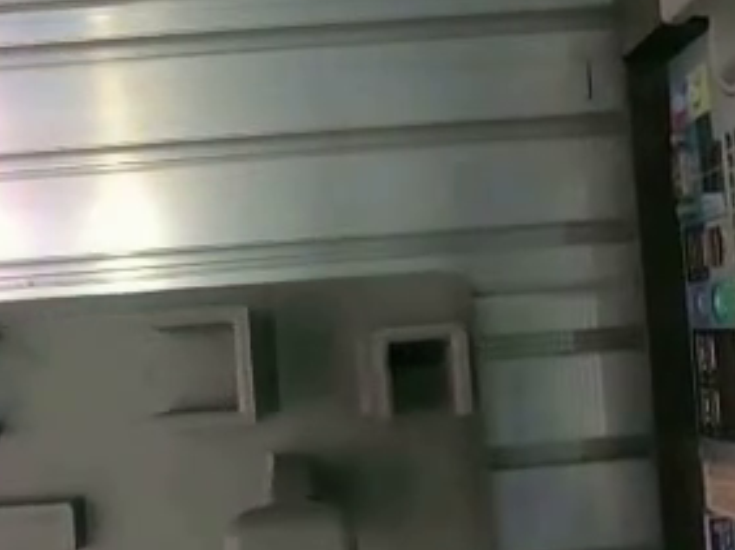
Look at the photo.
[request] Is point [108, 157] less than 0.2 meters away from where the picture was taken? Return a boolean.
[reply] False
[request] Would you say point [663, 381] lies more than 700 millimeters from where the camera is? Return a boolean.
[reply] False
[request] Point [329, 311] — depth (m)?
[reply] Approximately 0.365 meters.
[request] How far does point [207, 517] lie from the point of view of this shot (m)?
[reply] About 0.356 meters.
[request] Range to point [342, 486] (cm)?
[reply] 36.1 centimeters or so.
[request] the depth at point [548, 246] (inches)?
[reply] Somewhere near 14.9 inches.
